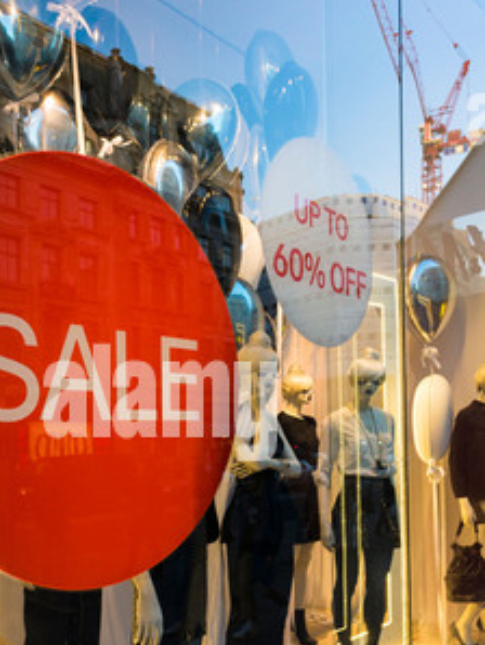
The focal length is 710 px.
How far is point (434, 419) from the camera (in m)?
2.877
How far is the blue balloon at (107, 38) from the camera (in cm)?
174.3
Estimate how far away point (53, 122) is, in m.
1.577
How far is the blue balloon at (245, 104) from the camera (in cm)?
212.8
